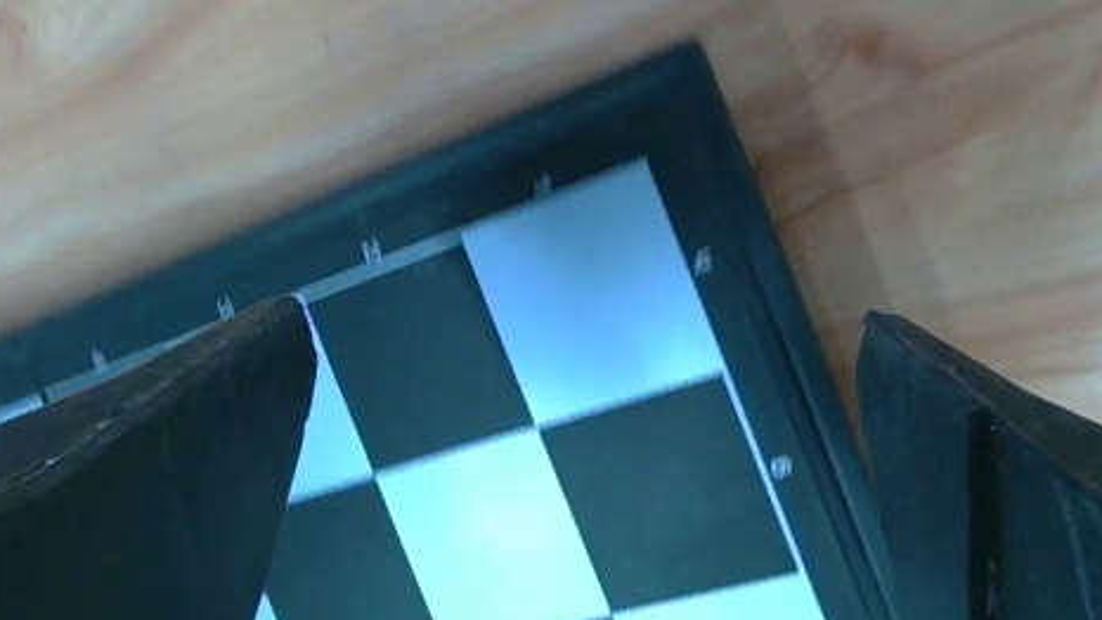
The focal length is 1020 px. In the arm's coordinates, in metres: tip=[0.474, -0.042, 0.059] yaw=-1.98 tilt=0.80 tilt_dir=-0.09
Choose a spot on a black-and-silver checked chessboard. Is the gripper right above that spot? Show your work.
Black-and-silver checked chessboard: pixel (571, 597)
Spot straight below the gripper: (619, 300)
Error right in the image ≈ -0.011 m
Error up in the image ≈ -0.055 m
Image right, in the arm's axes = (cos(yaw), sin(yaw)) = (cos(-1.98), sin(-1.98)) = (-0.398, -0.917)
Image up, in the arm's axes = (-sin(yaw), cos(yaw)) = (0.917, -0.398)
Move = error right × image right + error up × image up = -0.011 × (-0.398, -0.917) + (-0.055) × (0.917, -0.398) = (-0.046, 0.032) m
Goal = tip + move = (0.474, -0.042) + (-0.046, 0.032) = (0.428, -0.010) m
Length of the move = √((-0.046)² + 0.032²) = 0.056 m
Lined up (within 0.02 m)? 0.056 ≥ 0.02, so no
